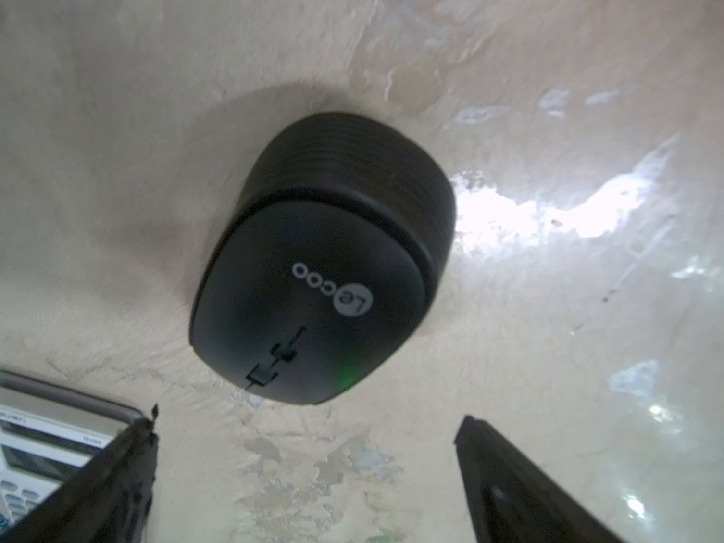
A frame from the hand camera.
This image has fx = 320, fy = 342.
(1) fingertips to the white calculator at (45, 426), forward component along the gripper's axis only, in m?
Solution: 0.034
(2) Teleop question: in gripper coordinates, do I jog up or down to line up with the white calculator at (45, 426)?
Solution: down
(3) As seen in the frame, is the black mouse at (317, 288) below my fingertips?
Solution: no
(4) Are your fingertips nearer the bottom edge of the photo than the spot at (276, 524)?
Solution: no
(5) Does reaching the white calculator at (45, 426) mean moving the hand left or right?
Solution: left
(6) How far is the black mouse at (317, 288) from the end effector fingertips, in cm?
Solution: 4.7
